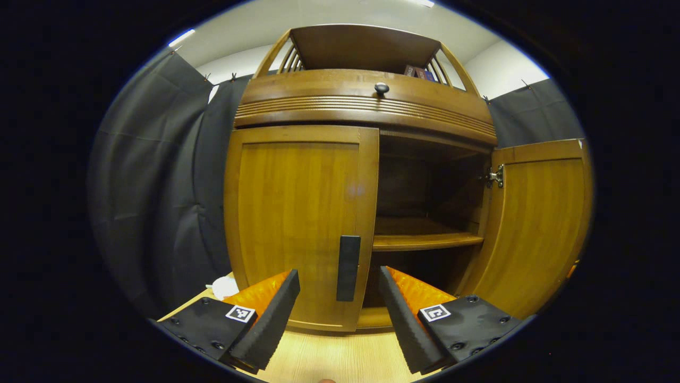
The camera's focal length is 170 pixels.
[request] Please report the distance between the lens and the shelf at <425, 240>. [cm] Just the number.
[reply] 32.2
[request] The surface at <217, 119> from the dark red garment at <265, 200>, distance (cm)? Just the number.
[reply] Dark red garment not found.
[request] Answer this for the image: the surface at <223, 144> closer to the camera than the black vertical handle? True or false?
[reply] False.
